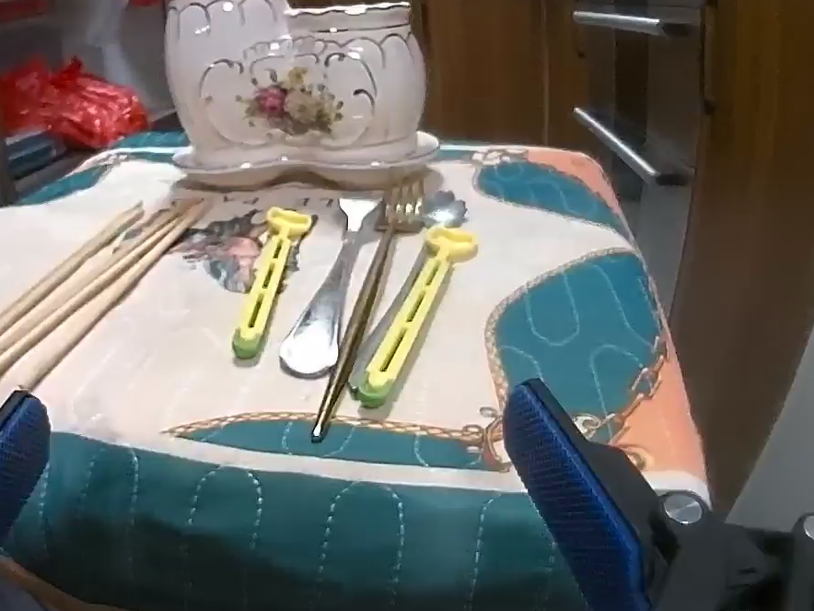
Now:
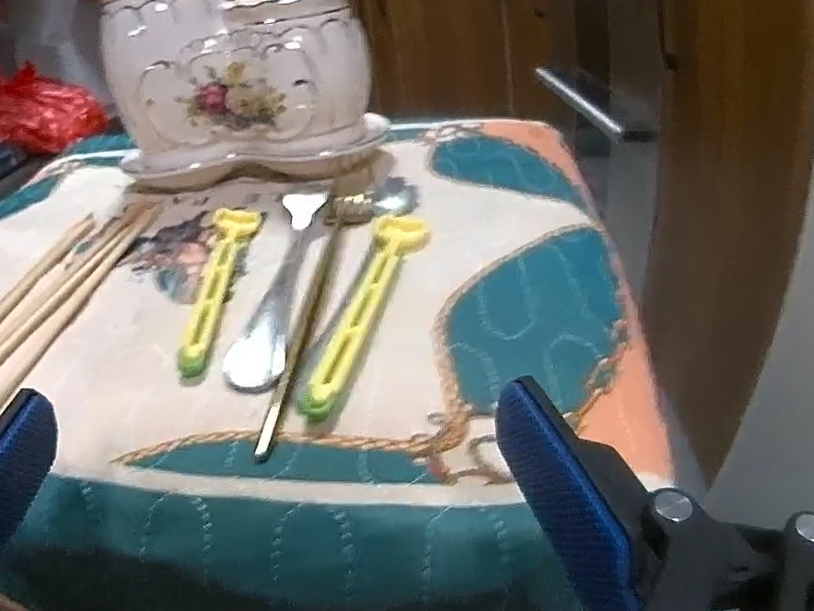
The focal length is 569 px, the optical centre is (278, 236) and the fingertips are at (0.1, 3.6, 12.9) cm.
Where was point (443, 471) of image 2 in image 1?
[495, 459]
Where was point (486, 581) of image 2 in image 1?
[530, 566]
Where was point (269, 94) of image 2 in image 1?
[327, 101]
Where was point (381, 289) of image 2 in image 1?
[433, 291]
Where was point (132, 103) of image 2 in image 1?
[191, 99]
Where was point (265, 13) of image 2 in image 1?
[330, 22]
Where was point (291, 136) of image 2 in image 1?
[345, 145]
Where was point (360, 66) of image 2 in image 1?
[417, 82]
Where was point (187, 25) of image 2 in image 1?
[252, 27]
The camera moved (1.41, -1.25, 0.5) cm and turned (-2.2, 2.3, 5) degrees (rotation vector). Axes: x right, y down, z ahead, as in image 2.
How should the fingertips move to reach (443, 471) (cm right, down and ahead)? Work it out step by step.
In image 1: (495, 459)
Lens distortion: significant, but it mostly cancels in the depth
Corrected for the turn = (495, 459) rotated by (2.2, -2.3, -5) degrees = (484, 413)
Parallax in y = 413 - 471 = -58 px
Pixels from centre = 413 - 236 = 177 px
Depth = (focal length * move down - pixels from centre * move ahead) / parallax = (569 * (-1.25) - 177 * 0.5) / (-58) = (-711.25 - 88.5) / (-58) = -799.75 / (-58) = 13.8 cm
Right of the camera ~ 4.4 cm
Down from the camera ~ 6.3 cm
From the fingertips = (right, down, depth) - fingertips = (4.4, 6.3, 13.8) - (0.1, 3.6, 12.9) = (4.3, 2.7, 0.9) cm
Would closing now pinch that exact spot? no
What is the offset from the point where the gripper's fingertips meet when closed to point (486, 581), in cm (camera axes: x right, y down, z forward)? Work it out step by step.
In image 1: (530, 566)
Lens distortion: significant, but it mostly cancels in the depth
Corrected for the turn = (530, 566) rotated by (2.2, -2.3, -5) degrees = (524, 511)
Parallax in y = 511 - 581 = -70 px
Pixels from centre = 511 - 236 = 275 px
Depth = (focal length * move down - pixels from centre * move ahead) / parallax = (569 * (-1.25) - 275 * 0.5) / (-70) = (-711.25 - 137.5) / (-70) = -848.75 / (-70) = 12.1 cm
Right of the camera ~ 5.4 cm
Down from the camera ~ 9.0 cm
From the fingertips = (right, down, depth) - fingertips = (5.4, 9.0, 12.1) - (0.1, 3.6, 12.9) = (5.3, 5.4, -0.8) cm
Would closing now pinch that exact spot? no
